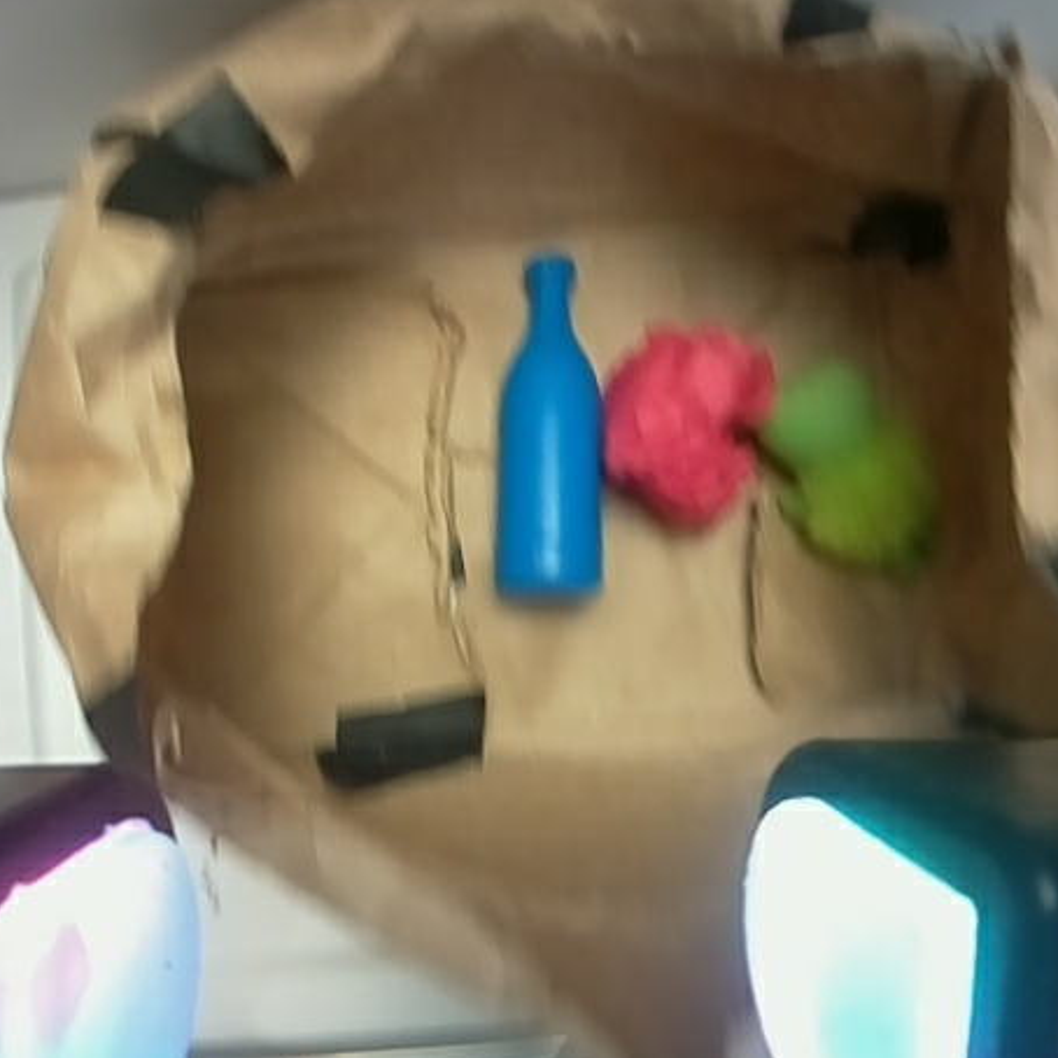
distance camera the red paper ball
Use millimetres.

Somewhere near 219 mm.

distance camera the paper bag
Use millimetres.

Somewhere near 155 mm.

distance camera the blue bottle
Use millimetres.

Somewhere near 231 mm.

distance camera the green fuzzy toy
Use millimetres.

Somewhere near 230 mm.

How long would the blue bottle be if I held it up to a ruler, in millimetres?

115 mm end to end.

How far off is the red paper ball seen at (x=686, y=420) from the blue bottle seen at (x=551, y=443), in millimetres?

Roughly 39 mm in a straight line.

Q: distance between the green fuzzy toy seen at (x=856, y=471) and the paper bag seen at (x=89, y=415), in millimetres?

The distance is about 211 mm.

